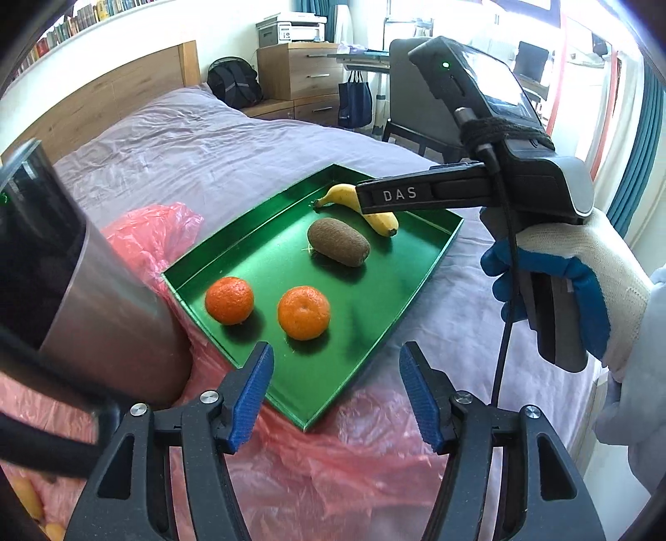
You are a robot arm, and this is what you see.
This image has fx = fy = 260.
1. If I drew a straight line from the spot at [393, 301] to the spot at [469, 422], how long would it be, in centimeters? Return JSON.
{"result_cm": 18.9}
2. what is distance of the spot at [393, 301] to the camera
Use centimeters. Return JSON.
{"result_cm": 24.7}
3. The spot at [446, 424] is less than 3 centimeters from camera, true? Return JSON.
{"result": false}
